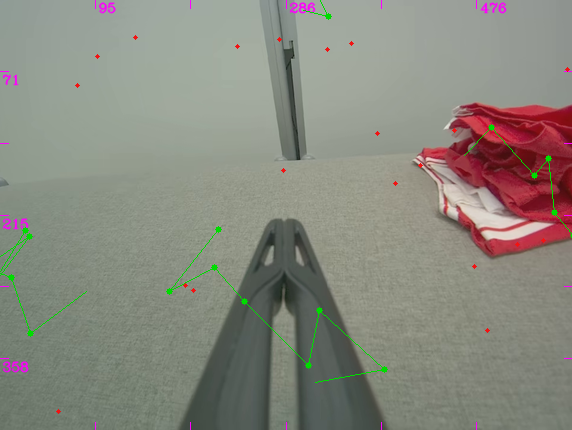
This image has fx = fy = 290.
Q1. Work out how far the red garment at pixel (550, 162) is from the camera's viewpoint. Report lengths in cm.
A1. Around 22.3 cm

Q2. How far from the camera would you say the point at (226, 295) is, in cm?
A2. Around 22.9 cm

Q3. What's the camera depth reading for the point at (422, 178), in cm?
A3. Around 34.8 cm

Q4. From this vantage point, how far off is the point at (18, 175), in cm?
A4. Around 93.8 cm

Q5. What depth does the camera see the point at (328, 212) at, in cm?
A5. Around 30.3 cm

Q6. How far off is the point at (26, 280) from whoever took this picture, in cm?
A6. Around 27.4 cm

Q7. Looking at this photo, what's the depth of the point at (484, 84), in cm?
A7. Around 59.2 cm

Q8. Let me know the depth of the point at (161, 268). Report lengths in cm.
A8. Around 26.4 cm

